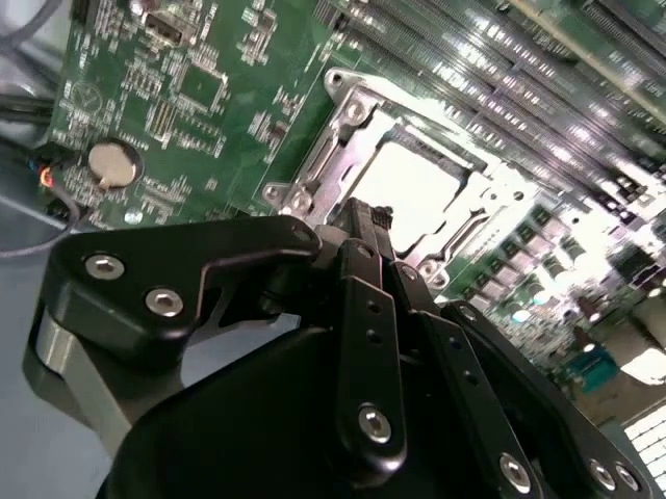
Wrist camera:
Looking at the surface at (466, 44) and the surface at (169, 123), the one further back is the surface at (169, 123).
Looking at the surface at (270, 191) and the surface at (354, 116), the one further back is the surface at (270, 191).
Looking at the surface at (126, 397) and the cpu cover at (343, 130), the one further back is the cpu cover at (343, 130).
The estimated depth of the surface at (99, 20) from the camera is 0.15 meters.
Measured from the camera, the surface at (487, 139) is 0.17 meters away.
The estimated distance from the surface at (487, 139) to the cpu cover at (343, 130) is 0.06 meters.
